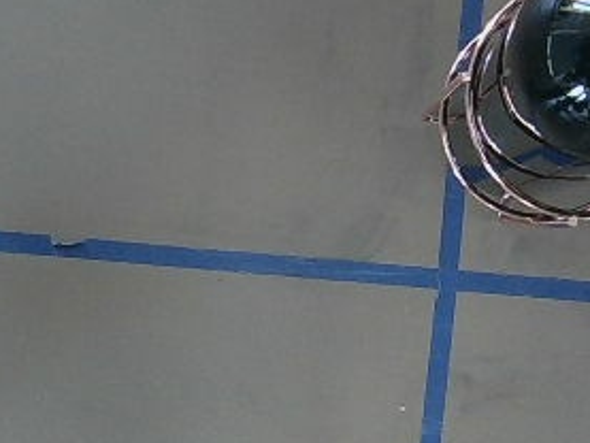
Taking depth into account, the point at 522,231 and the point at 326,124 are 4.2 in apart.
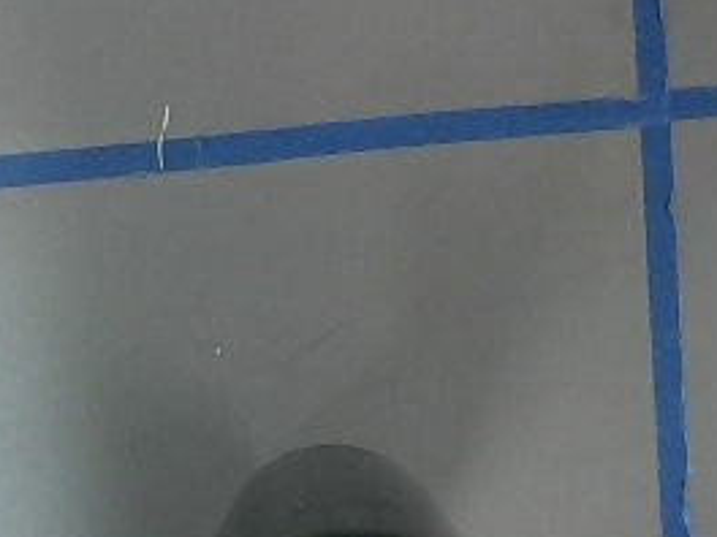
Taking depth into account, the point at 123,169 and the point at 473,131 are 4.3 in apart.
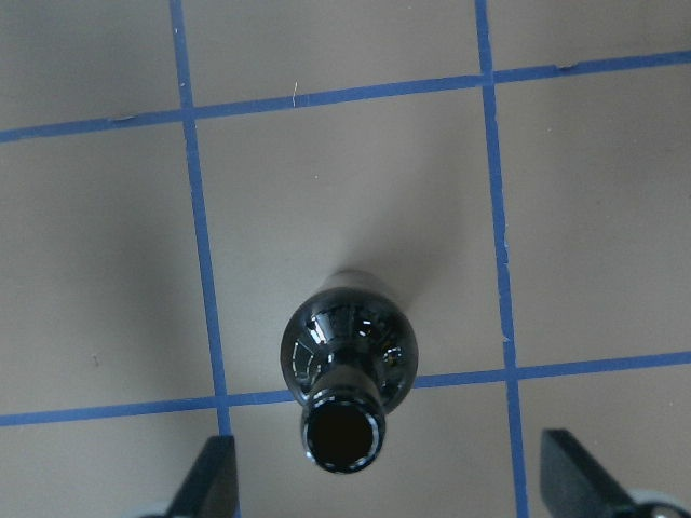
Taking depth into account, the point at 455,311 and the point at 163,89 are 11.7 in apart.
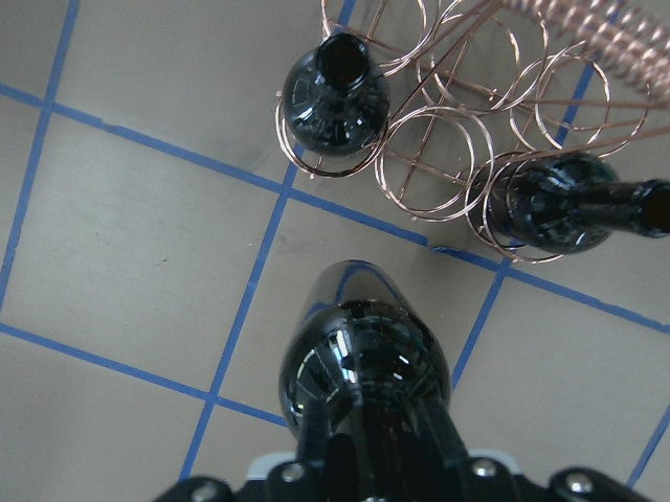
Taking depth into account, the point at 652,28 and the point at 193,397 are 20.0 in apart.
